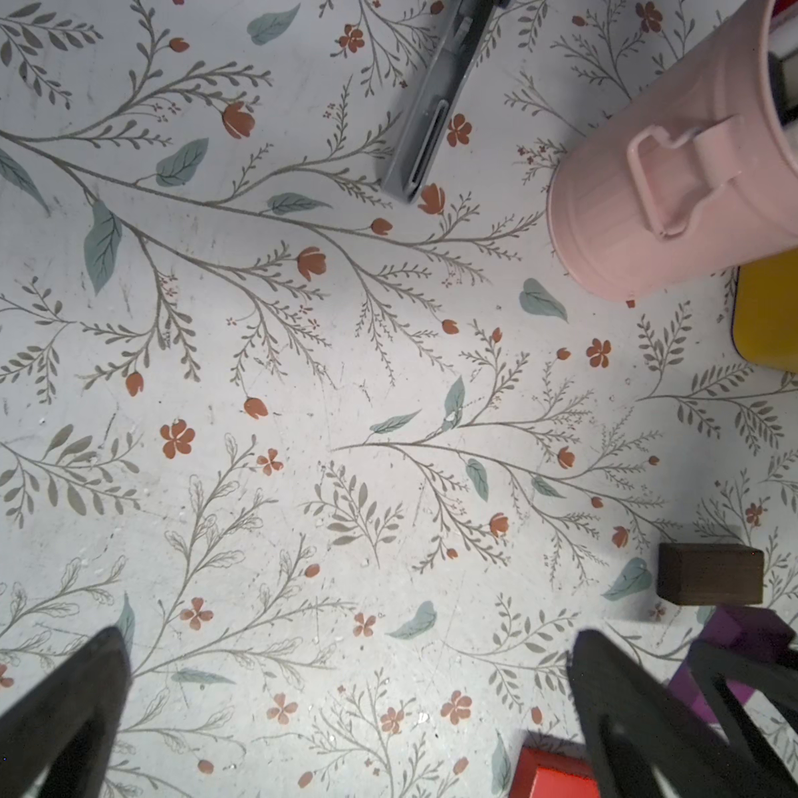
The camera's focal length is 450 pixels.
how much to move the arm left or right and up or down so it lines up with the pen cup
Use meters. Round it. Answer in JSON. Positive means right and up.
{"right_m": 0.13, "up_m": 0.08}

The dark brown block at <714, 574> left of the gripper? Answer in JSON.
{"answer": false}

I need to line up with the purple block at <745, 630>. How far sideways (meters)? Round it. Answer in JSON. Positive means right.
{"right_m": 0.18}

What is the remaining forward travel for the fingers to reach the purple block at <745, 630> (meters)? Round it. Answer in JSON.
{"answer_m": 0.07}

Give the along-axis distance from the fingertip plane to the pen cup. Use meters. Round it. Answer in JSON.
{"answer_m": 0.13}

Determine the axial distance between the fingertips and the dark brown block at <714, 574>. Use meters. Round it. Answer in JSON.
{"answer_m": 0.12}

